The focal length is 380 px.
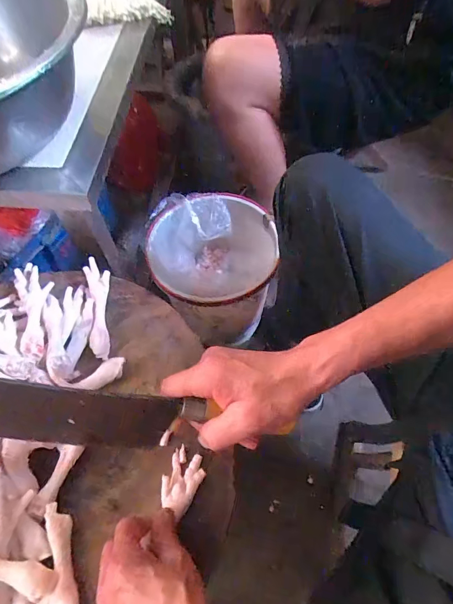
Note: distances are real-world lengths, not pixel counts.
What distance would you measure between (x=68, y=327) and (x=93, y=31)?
1.417ft

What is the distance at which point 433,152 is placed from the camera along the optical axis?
1.07m

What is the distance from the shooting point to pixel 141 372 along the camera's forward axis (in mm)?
453

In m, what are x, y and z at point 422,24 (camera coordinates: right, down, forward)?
(0.339, -0.481, 0.656)

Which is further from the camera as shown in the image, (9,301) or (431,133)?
(431,133)

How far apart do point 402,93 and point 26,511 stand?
1.01 m

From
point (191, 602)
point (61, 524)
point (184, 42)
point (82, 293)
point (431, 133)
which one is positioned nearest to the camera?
point (191, 602)

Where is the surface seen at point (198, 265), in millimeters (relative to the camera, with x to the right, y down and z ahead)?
(-60, -77, 803)

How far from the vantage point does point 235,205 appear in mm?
724

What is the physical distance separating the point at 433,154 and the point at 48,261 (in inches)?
41.47

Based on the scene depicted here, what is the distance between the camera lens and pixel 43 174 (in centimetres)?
40.6

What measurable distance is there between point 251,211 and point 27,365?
47.0cm

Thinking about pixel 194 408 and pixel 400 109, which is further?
pixel 400 109

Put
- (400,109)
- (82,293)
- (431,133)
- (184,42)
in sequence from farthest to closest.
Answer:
(184,42) → (431,133) → (400,109) → (82,293)

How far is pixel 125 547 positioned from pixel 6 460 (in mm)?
161

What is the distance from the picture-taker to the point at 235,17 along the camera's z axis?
1.02 meters

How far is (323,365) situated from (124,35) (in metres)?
0.55

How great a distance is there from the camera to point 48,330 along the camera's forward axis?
44.8 cm

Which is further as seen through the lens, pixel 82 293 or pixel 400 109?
pixel 400 109

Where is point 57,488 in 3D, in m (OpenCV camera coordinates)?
(-0.173, 0.191, 0.388)

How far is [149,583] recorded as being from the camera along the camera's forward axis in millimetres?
284

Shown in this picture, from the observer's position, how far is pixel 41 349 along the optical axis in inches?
17.14

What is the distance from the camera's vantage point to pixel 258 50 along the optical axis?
0.61 m
